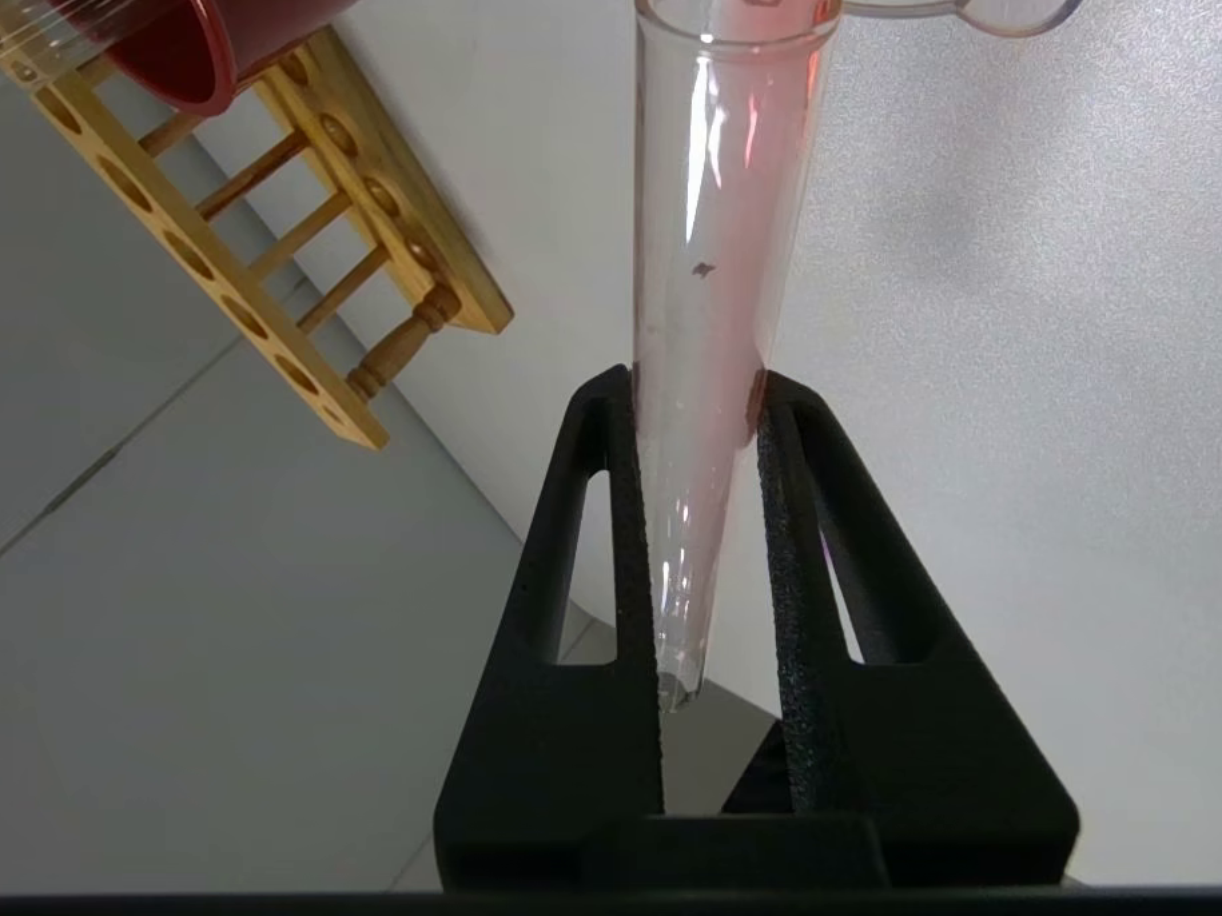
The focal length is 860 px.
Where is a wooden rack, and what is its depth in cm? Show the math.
Pixel: (311, 90)
Edges: (194, 279), (384, 108)
Size in the image = √((384 − 194)² + (279 − 108)²) = 256 px
Real size ≈ 9.3 cm
Depth = focal length × real size / size in the image = 860 × 9.3 / 256 = 31.2 cm
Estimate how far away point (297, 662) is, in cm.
60.4
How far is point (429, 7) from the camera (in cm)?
25.8
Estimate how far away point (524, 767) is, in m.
0.074
